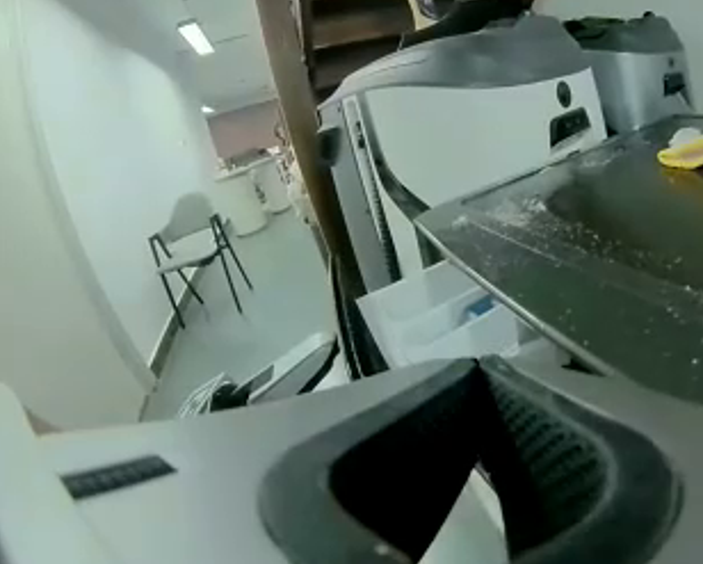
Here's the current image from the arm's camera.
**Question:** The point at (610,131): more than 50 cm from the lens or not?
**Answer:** Yes

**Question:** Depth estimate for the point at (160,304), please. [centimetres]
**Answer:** 248

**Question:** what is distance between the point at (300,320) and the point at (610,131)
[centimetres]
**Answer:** 183

